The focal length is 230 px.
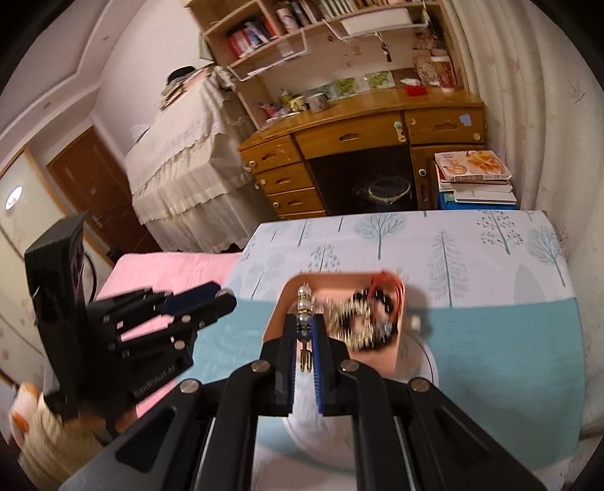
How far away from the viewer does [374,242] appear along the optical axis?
1.285ft

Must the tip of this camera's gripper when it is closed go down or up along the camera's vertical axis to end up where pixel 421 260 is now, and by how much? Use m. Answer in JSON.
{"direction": "up", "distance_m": 0.037}

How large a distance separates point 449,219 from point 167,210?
6.132 feet

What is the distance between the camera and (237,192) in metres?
1.286

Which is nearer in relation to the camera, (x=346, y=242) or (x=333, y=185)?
(x=346, y=242)

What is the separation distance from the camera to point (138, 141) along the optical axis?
4.834ft

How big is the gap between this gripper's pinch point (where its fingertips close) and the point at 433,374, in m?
0.203

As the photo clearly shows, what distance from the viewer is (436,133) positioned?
0.697 metres

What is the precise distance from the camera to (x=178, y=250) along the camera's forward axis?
6.651 ft

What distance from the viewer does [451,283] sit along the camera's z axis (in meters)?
0.280

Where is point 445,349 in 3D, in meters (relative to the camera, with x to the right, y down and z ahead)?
(0.175, 0.110, 0.230)

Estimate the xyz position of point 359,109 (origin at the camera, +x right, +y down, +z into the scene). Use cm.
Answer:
(23.2, -62.4, 79.1)

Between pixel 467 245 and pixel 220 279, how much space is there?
0.683 meters

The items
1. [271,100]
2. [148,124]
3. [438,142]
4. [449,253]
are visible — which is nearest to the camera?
[449,253]

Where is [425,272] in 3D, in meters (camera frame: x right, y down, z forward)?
(0.183, 0.018, 0.312)

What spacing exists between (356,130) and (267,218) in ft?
2.727

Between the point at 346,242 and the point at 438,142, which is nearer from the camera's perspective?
the point at 346,242

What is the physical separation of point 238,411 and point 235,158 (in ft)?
4.530

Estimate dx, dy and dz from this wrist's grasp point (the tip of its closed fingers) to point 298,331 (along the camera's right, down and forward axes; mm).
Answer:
(-3, -1, -16)

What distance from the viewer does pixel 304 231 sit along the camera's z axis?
1.617ft

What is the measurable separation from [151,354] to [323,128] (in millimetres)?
1004

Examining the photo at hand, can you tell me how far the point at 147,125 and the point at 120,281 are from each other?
1309mm

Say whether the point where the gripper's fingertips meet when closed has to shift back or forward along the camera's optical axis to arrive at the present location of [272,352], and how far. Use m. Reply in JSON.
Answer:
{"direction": "back", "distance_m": 0.039}

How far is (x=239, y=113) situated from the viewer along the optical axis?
1155mm

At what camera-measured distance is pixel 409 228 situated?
0.377m

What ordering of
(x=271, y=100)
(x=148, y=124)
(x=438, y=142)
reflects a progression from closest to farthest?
(x=438, y=142), (x=271, y=100), (x=148, y=124)

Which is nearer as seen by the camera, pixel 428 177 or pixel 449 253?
pixel 449 253
